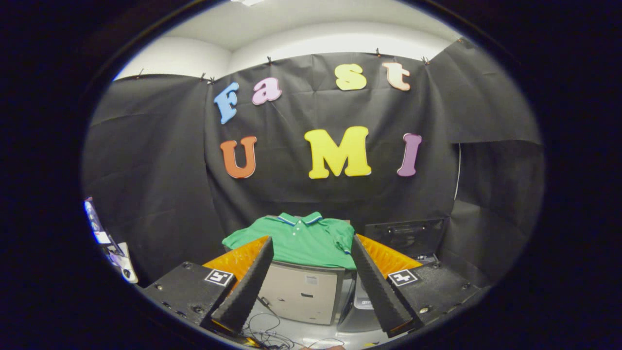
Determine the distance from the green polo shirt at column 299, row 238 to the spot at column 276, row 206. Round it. roughly 61cm
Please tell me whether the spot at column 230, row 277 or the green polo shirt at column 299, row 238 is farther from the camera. The green polo shirt at column 299, row 238, by depth.
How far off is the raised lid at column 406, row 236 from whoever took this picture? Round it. About 51cm from the camera.
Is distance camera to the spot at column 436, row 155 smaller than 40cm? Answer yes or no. No.
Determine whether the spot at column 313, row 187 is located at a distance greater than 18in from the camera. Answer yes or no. Yes.
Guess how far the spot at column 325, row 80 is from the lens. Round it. Depth: 79cm.
